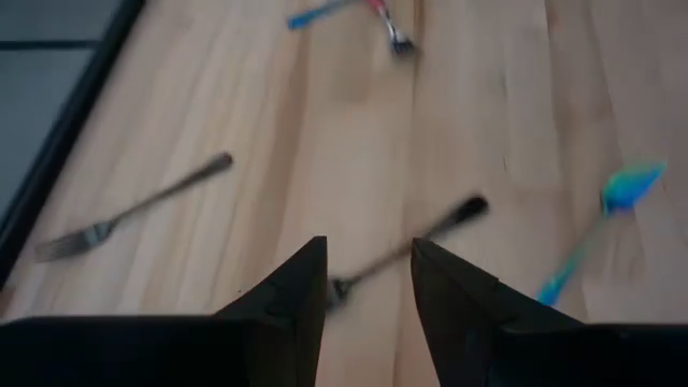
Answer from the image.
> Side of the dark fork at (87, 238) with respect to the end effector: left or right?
Left.
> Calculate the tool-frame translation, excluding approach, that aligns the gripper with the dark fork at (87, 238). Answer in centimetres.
27.1 centimetres left and 10.2 centimetres down.
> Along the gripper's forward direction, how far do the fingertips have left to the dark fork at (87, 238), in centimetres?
Approx. 21.3 centimetres.
